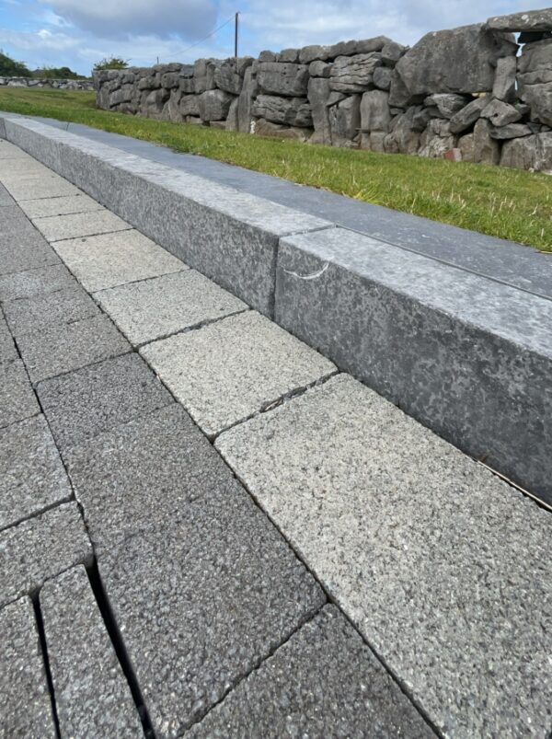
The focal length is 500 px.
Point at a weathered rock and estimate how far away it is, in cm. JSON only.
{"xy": [454, 62], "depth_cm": 316.4}
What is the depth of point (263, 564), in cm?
90.8
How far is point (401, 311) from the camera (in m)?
1.039
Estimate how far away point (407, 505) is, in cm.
95.6
